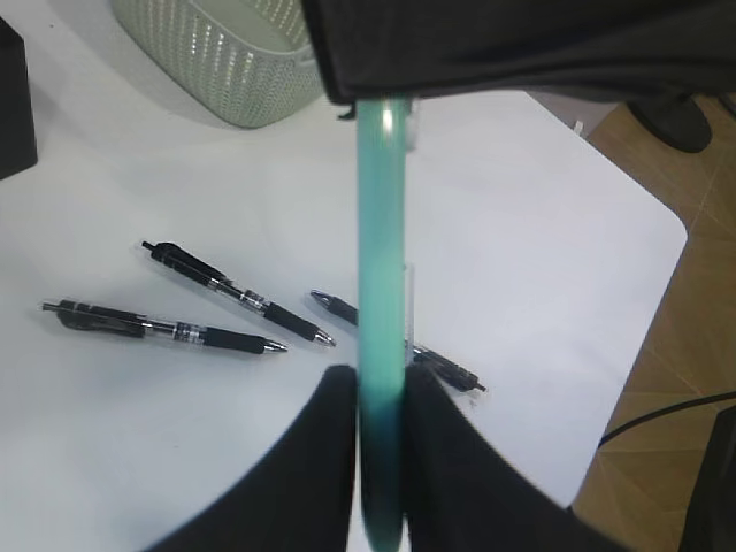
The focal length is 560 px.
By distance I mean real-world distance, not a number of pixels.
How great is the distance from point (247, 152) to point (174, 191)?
0.07 metres

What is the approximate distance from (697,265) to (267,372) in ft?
6.79

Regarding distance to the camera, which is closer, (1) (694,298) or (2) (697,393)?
(2) (697,393)

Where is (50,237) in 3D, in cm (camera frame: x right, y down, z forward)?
(-20.3, -1.3, 36.5)

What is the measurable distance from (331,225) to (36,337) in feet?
0.71

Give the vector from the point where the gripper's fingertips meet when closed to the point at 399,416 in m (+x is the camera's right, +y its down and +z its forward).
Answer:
(0.004, -0.002, -0.016)

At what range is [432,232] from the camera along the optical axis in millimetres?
495

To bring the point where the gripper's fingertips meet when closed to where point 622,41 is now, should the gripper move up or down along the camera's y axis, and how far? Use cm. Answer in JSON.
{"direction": "up", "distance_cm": 5.8}

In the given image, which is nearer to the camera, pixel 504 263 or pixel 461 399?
pixel 461 399

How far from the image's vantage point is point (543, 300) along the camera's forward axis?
501 mm

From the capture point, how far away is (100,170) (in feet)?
1.33

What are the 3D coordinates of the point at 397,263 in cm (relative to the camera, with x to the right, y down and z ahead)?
(0.5, 0.1, 9.5)

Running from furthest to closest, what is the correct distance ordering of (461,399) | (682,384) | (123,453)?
(682,384), (461,399), (123,453)

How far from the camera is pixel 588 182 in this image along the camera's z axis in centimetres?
62.7

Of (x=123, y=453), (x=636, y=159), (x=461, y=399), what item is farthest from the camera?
(x=636, y=159)

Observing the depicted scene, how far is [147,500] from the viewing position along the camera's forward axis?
304 mm

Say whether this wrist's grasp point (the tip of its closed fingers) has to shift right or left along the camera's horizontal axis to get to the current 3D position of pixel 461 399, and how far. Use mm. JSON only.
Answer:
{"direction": "right", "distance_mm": 66}

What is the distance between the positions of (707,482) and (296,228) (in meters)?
1.53

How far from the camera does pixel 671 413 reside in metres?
1.60

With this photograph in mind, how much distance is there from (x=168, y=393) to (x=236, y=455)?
0.06m

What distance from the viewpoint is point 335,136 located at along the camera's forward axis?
0.51 m

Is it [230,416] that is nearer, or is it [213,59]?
[230,416]

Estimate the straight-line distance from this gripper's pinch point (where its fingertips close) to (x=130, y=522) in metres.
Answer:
0.24

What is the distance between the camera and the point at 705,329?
185.6 cm

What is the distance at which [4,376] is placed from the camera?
1.023 ft

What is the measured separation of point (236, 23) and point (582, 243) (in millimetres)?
400

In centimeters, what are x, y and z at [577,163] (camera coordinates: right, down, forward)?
(23.5, -10.6, 63.8)
